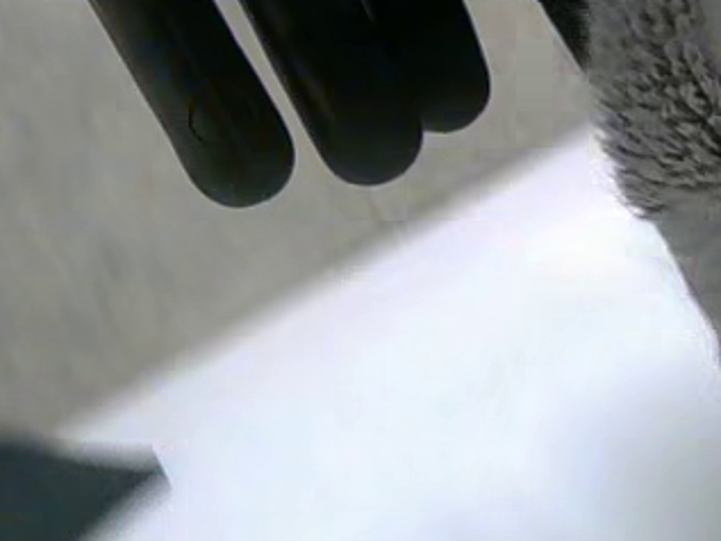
Input: Guess how far pixel (32, 48) is from the lens. (Unit: centimetres) Tell me briefly.
Output: The range from the camera to pixel (32, 48) is 67.0 centimetres.
Input: I want to know how far pixel (663, 389) is from the camera. (Unit: centimetres) Tell me briefly.
Output: Measured from the camera, pixel (663, 389) is 34.9 centimetres away.
Input: Which object, pixel (681, 344) or pixel (46, 287), has more distance to the camera? Tell me briefly.
Output: When pixel (681, 344) and pixel (46, 287) are compared by camera distance, the farther is pixel (46, 287).
Input: What's the depth to pixel (346, 267)? (Unit: centimetres) Tell me briefly.
Output: From where the picture was taken, pixel (346, 267) is about 75.3 centimetres away.
Input: need distance pixel (28, 121) to pixel (32, 48)
(Unit: centimetres) Tell me briefly.
Output: The distance from pixel (28, 121) to pixel (32, 48) is 5.3 centimetres.
Input: How far off is pixel (135, 378) from whoever took this picture? (Unit: centimetres) Tell me briefly.
Output: Pixel (135, 378) lies at roughly 73.3 centimetres from the camera.
Input: Along the viewing direction, how far away is pixel (28, 121)? (Unit: centimetres) Tell me briefly.
Output: From the viewpoint of this photo, pixel (28, 121) is 67.9 centimetres away.
Input: Tell me the distance between pixel (681, 344) and pixel (46, 287). (Unit: centimetres) Tell me briefly.
Output: Between pixel (681, 344) and pixel (46, 287), the distance is 49.8 centimetres.
